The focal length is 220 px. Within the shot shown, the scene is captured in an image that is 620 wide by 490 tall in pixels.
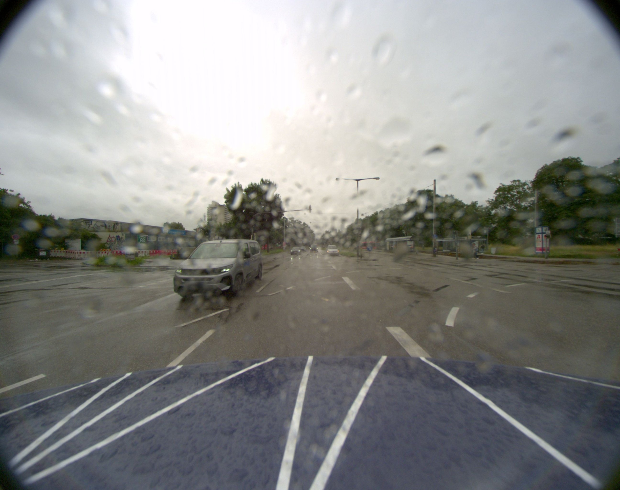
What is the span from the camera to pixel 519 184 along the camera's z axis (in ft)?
202

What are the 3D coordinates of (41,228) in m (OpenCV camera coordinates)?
(-34.69, -2.40, 27.98)

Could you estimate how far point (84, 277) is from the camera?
40.4ft

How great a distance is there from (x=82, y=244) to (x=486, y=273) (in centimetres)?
4807

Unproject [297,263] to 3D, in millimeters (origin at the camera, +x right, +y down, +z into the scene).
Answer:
(-1345, 1486, 20855)

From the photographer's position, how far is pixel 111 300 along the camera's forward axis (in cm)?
716

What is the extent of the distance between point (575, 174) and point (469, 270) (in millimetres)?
49403

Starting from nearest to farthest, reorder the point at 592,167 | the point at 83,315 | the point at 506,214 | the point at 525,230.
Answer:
1. the point at 83,315
2. the point at 592,167
3. the point at 525,230
4. the point at 506,214

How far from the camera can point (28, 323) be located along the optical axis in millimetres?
5240

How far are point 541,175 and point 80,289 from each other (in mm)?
68339

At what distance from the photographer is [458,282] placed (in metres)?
9.16

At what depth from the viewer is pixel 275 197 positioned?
3355 cm

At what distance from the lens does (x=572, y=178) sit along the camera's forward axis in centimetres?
3980

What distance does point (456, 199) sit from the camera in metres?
78.8

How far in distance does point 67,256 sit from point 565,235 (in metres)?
82.0

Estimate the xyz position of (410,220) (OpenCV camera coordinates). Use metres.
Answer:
(32.06, -8.68, 70.12)

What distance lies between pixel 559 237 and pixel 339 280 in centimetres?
5644

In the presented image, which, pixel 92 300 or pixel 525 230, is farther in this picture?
pixel 525 230

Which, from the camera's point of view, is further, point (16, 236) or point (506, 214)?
point (506, 214)

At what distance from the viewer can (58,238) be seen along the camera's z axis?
29910 mm

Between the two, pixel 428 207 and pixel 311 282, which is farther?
pixel 428 207

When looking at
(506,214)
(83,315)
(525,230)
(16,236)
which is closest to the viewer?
(83,315)

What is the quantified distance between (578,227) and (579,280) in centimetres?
4600
